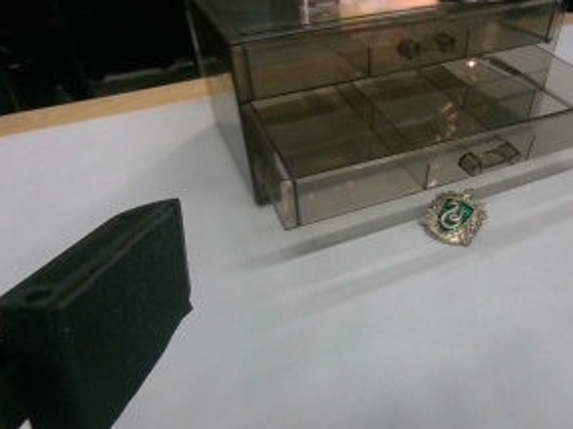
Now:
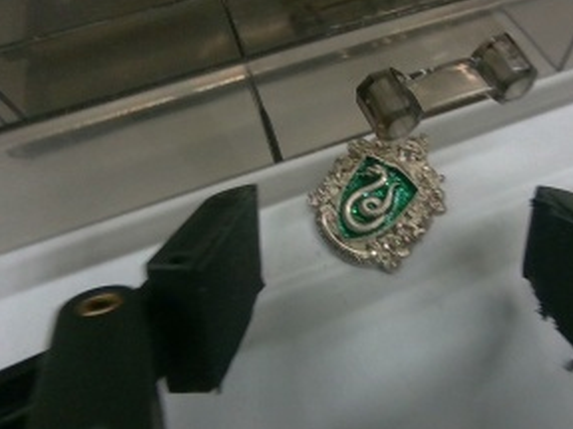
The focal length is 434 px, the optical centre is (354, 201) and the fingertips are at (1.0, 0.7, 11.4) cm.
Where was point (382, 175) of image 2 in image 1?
[456, 205]
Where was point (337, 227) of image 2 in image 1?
[438, 227]
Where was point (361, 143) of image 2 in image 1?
[443, 194]
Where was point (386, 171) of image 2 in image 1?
[458, 203]
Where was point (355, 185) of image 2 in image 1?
[444, 210]
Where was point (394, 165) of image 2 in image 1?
[461, 200]
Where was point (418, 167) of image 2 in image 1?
[472, 202]
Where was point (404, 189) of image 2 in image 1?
[468, 210]
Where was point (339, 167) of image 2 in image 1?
[434, 204]
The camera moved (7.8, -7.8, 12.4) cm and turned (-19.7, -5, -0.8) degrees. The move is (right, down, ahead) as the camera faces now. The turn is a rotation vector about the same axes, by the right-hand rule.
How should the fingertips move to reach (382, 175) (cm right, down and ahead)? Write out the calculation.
Same point in image 1: (456, 205)
Lens distortion: small
Without the rotation = (456, 205) rotated by (19.7, 5, 0.8) degrees = (506, 50)
Shift in y = 50 - 175 = -125 px
Pixels from centre = 50 - 201 = -151 px
Depth = (focal length * move down - pixels from centre * move ahead) / shift = (434 * (-7.8) - (-151) * 12.4) / (-125) = (-3385.2 - (-1872.4)) / (-125) = -1512.8 / (-125) = 12.1 cm
Right of the camera = (x - centre x) * depth / focal length = (382 - 354) * 12.1 / 434 = 0.8 cm
Down from the camera = (y - centre y) * depth / focal length = (175 - 201) * 12.1 / 434 = -0.7 cm
From the fingertips = (right, down, depth) - fingertips = (0.8, -0.7, 12.1) - (1.0, 0.7, 11.4) = (-0.2, -1.4, 0.7) cm
If I closed now, would that point be between the fingertips? maybe
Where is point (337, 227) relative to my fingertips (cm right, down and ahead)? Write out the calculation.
Same point in image 1: (438, 227)
Lens distortion: small
Without the rotation = (438, 227) rotated by (19.7, 5, 0.8) degrees = (483, 75)
Shift in y = 75 - 227 = -152 px
Pixels from centre = 75 - 201 = -126 px
Depth = (focal length * move down - pixels from centre * move ahead) / shift = (434 * (-7.8) - (-126) * 12.4) / (-152) = (-3385.2 - (-1562.4)) / (-152) = -1822.8 / (-152) = 12.0 cm
Right of the camera = (x - centre x) * depth / focal length = (337 - 354) * 12.0 / 434 = -0.5 cm
Down from the camera = (y - centre y) * depth / focal length = (227 - 201) * 12.0 / 434 = 0.7 cm
From the fingertips = (right, down, depth) - fingertips = (-0.5, 0.7, 12.0) - (1.0, 0.7, 11.4) = (-1.5, 0.0, 0.6) cm
If I closed now, would that point be between the fingertips? maybe
